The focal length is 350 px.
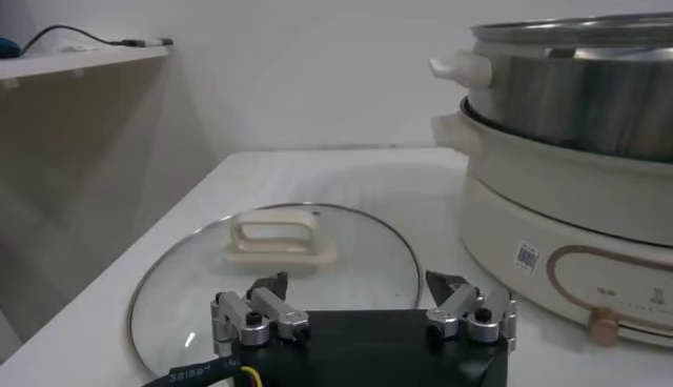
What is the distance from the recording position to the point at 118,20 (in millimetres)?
633

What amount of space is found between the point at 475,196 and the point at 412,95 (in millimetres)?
358

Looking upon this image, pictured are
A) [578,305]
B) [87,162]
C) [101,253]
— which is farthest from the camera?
[101,253]

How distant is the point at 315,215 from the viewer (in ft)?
1.479

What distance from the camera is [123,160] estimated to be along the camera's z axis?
754 mm

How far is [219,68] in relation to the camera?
0.653m

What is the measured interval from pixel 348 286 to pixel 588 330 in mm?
195

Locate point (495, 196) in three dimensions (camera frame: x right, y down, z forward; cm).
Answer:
(13.6, -0.1, 30.0)

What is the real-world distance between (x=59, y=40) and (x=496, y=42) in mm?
752

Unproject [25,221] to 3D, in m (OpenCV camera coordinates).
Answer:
(-0.785, 0.061, 0.854)

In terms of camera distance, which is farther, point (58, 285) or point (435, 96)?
point (58, 285)

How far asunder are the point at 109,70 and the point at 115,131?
0.410 feet

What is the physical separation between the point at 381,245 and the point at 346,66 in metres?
0.377

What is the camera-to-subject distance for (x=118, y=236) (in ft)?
2.781

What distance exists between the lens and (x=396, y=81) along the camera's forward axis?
629 millimetres

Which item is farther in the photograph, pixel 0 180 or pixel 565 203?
pixel 0 180

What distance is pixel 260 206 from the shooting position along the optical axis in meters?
0.494

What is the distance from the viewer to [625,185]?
0.701ft

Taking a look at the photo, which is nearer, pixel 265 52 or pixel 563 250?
pixel 563 250

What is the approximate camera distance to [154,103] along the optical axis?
0.693 m

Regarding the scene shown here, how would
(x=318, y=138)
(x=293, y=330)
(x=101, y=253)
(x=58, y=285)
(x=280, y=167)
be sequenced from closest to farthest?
1. (x=293, y=330)
2. (x=280, y=167)
3. (x=318, y=138)
4. (x=101, y=253)
5. (x=58, y=285)

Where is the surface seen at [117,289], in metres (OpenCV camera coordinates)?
(-0.229, 0.096, 0.352)

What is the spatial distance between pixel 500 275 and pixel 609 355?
93 millimetres
